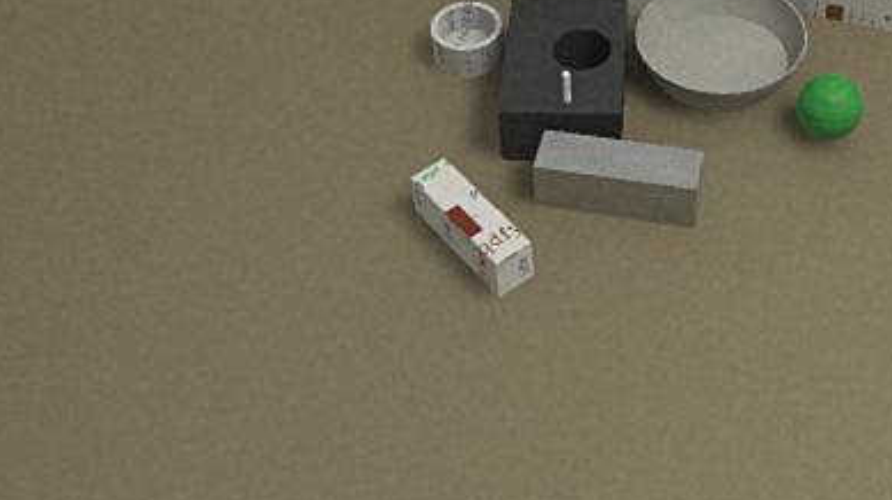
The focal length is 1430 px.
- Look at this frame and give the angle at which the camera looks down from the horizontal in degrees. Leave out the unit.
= 50
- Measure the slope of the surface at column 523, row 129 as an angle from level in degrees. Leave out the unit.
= 90
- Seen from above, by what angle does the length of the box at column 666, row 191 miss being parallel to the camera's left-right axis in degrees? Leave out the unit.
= 16
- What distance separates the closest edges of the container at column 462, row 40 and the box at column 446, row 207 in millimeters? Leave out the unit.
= 99
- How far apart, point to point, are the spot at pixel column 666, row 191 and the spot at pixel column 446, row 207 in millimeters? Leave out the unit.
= 125
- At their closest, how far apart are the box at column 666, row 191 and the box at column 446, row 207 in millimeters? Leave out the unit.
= 33
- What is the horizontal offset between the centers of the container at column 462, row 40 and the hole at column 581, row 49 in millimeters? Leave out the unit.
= 87
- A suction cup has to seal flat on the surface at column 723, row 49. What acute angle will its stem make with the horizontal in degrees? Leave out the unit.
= 90
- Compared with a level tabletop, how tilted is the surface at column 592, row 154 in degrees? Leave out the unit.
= 0
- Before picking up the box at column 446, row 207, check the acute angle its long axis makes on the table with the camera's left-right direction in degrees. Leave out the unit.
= 55
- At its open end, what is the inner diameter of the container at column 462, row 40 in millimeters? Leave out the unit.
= 39
